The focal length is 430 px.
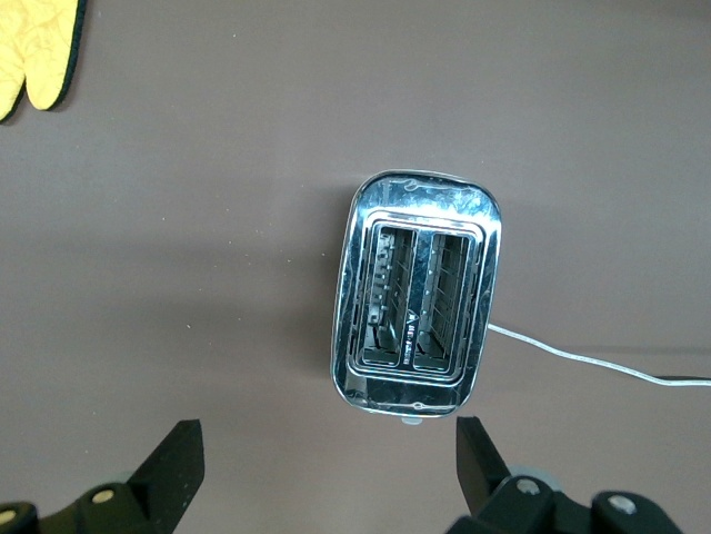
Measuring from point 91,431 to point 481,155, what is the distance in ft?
2.258

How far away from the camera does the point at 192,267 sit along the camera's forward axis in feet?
1.964

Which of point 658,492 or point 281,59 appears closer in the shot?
point 281,59

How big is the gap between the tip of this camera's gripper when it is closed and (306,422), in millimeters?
502

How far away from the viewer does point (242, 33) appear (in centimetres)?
56.1

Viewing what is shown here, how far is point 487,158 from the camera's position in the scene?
0.584 metres

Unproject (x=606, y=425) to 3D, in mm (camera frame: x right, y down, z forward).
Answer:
(370, 234, 637)

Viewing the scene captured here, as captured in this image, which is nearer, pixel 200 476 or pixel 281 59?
pixel 200 476

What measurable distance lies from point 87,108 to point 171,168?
135mm

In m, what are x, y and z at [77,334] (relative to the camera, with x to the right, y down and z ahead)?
(-0.402, 0.094, 0.609)

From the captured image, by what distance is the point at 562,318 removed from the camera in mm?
614

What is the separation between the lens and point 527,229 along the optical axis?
1.959 ft

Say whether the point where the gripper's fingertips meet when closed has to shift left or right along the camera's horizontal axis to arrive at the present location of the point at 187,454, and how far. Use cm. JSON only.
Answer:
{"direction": "left", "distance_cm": 4.4}

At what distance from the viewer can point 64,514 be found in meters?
0.106

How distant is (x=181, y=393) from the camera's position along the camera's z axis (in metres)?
0.624

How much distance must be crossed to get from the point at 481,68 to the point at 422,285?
332mm

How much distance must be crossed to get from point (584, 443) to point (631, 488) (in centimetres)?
10.8

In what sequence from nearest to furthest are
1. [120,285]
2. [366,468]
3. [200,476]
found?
[200,476] < [120,285] < [366,468]

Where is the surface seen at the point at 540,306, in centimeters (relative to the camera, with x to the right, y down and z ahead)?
(26.0, 5.4, 61.2)

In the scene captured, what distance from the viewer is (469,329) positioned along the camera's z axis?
433mm

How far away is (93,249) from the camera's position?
23.35 inches

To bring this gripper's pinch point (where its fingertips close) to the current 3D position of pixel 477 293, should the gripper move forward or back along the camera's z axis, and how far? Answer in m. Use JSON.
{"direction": "forward", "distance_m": 0.263}

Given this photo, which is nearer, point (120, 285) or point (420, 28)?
point (420, 28)

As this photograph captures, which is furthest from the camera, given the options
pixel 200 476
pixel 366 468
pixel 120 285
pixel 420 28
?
pixel 366 468

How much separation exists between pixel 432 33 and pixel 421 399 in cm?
46.1

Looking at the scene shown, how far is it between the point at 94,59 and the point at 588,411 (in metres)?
0.847

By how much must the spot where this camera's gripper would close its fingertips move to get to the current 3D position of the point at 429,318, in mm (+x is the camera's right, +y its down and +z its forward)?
(98, 1, 362)
